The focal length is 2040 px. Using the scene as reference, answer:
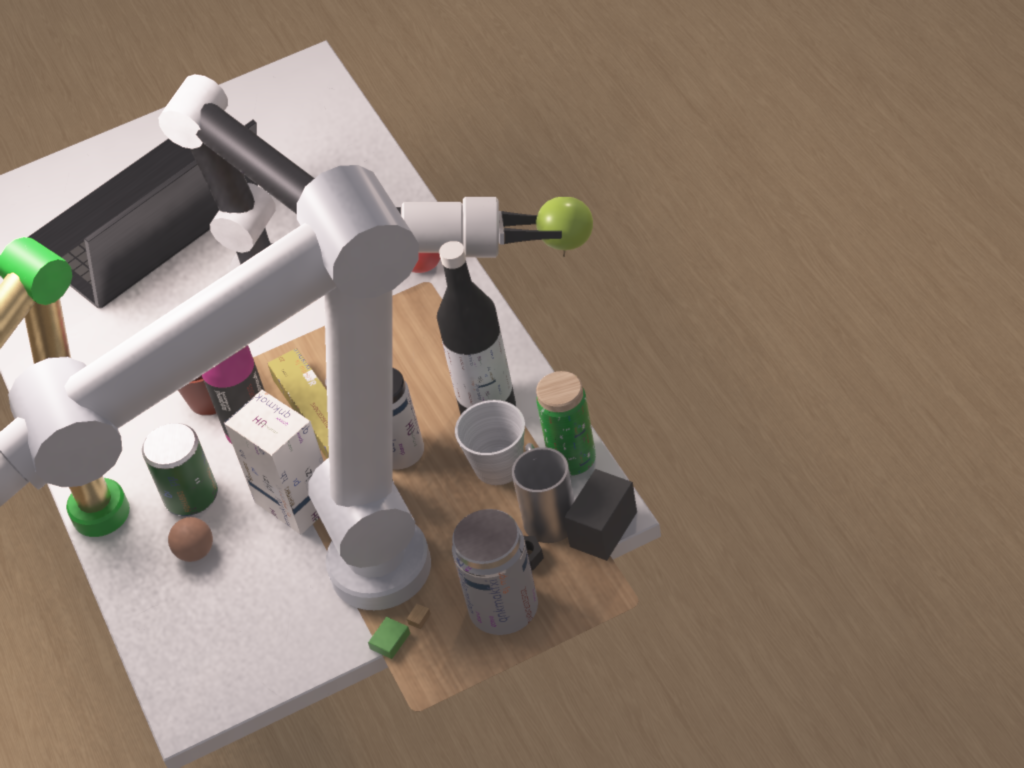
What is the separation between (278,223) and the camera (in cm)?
300.6

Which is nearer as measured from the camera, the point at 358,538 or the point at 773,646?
the point at 358,538

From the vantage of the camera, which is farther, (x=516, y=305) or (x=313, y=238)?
(x=516, y=305)

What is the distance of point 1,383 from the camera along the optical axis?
390.9 centimetres

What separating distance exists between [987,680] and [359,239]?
1541mm

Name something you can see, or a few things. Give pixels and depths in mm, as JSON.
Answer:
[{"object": "cup", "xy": [491, 439], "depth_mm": 2656}, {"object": "can", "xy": [180, 469], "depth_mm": 2594}]

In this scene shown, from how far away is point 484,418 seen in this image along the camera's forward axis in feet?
8.638

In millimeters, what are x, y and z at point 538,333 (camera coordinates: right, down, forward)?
(49, -94, 3800)

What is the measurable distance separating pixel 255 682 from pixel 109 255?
694mm

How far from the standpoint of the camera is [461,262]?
249.3 centimetres

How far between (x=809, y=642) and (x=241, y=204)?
1180mm

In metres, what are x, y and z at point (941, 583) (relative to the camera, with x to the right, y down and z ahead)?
(0.698, 0.324, 3.320)

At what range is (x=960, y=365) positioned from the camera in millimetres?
3610

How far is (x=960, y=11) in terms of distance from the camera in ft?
13.845

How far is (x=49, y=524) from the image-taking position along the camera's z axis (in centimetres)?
366.4

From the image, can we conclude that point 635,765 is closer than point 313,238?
No

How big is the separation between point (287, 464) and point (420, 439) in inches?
8.10

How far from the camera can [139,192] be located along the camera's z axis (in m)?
3.075
